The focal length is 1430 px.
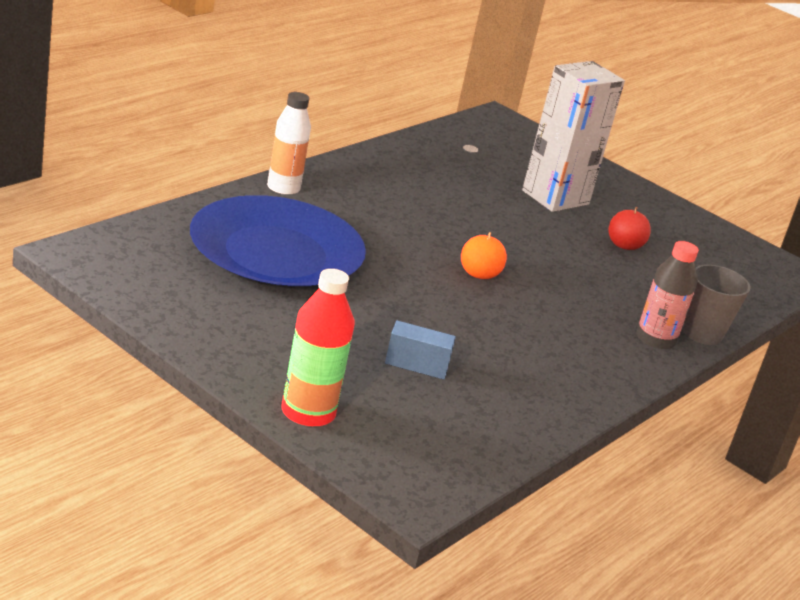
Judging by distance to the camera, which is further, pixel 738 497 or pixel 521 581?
pixel 738 497

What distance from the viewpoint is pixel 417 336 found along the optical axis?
168.7cm

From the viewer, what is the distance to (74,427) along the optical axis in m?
2.884

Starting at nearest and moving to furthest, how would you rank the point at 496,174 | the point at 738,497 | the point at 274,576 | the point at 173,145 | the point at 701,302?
the point at 701,302, the point at 496,174, the point at 274,576, the point at 738,497, the point at 173,145

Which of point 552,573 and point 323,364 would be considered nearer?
point 323,364

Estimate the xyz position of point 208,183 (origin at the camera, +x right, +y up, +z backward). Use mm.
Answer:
(-518, 315, -3873)

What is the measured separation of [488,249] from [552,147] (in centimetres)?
29.0

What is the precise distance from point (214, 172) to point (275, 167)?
196.0 centimetres

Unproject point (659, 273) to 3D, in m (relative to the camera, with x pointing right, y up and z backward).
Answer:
(0.330, 0.034, -1.822)

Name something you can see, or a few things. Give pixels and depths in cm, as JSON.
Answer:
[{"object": "block", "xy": [420, 349], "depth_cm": 168.6}, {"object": "bottle", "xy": [669, 298], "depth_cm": 181.8}]

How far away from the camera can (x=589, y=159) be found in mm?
2122

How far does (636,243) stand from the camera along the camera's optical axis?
6.724 ft

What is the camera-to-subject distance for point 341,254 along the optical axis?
1.886 m

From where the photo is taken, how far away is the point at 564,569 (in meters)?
2.797

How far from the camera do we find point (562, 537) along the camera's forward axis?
2.879 meters

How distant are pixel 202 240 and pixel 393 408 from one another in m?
0.377

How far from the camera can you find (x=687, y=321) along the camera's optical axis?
1.890 metres

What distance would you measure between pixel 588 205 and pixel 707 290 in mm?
377
